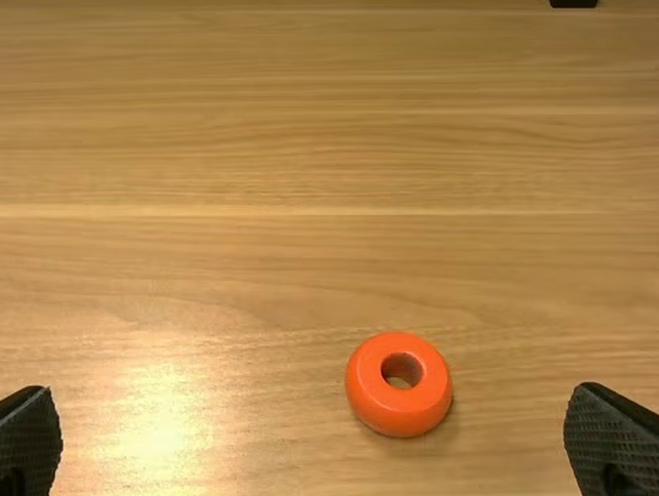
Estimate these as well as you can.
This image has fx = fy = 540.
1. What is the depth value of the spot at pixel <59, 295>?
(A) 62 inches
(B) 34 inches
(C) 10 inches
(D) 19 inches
C
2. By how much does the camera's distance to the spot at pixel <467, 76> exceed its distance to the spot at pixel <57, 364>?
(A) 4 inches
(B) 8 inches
B
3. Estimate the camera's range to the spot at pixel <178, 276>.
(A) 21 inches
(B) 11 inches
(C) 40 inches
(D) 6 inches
B
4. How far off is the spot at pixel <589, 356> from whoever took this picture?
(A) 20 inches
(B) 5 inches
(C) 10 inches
C
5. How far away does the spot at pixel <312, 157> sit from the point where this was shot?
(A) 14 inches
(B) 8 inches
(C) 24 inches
A
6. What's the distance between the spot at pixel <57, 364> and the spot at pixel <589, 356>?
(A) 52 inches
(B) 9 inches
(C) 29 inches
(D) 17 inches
B
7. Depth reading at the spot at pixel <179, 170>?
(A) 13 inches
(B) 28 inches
A
